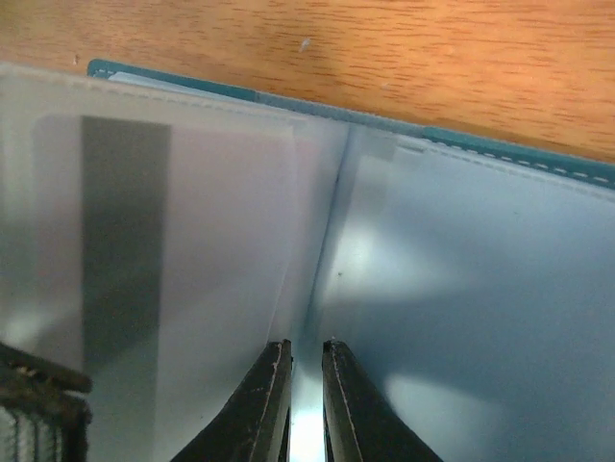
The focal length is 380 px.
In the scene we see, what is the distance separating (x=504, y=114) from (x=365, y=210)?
1.29 inches

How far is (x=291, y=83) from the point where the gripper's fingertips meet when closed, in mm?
71

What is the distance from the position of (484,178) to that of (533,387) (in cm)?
4.0

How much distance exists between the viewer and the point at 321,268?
0.089 m

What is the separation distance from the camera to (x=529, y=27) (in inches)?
2.68

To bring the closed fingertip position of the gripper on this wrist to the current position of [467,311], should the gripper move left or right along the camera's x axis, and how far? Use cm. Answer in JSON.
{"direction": "right", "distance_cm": 3.1}

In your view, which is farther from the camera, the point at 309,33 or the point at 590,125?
the point at 309,33

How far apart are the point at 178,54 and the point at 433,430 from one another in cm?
12.3

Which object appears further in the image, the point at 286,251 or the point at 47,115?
the point at 286,251

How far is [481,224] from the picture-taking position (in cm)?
7.1

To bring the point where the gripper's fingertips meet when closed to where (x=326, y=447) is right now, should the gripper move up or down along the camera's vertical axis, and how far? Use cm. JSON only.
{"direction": "down", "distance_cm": 2.0}

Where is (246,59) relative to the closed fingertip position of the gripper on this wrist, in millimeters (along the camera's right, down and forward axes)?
(-16, -80, 7)

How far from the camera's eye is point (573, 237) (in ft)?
0.212

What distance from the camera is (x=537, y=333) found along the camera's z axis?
68 mm

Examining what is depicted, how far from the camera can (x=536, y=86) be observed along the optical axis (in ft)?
0.225

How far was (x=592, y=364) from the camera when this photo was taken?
2.57 inches

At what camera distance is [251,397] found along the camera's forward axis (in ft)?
0.210

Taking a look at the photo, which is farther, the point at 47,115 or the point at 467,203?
the point at 467,203

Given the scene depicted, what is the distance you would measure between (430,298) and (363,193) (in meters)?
0.026

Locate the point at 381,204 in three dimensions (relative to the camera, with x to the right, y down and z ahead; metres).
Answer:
(0.016, -0.005, 0.080)

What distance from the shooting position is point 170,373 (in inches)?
2.70

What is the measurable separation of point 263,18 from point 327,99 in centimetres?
2.9

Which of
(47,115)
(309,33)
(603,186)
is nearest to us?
(47,115)

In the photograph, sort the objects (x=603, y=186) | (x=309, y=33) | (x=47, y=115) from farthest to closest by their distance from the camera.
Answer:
(x=309, y=33) > (x=603, y=186) > (x=47, y=115)

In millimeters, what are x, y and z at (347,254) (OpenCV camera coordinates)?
(10, 6, 85)

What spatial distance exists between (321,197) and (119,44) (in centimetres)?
9.9

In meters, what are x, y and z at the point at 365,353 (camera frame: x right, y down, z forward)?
(0.014, 0.029, 0.087)
